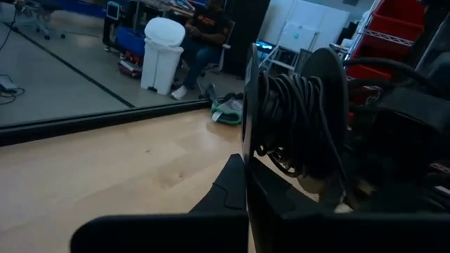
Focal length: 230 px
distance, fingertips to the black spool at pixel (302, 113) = 0.04 metres.
